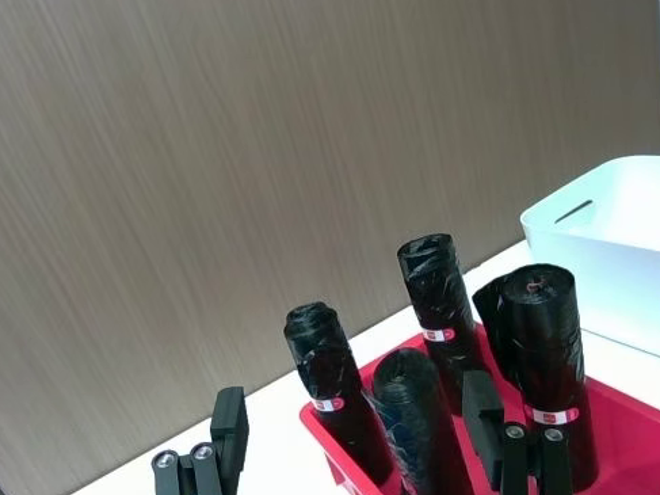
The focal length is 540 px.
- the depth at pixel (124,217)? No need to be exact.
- 0.52m
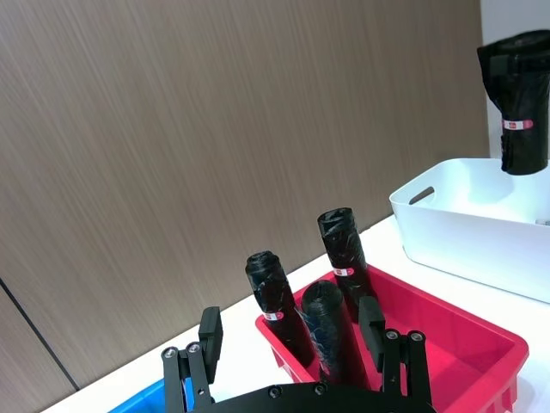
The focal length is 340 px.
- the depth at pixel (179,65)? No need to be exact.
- 0.50m
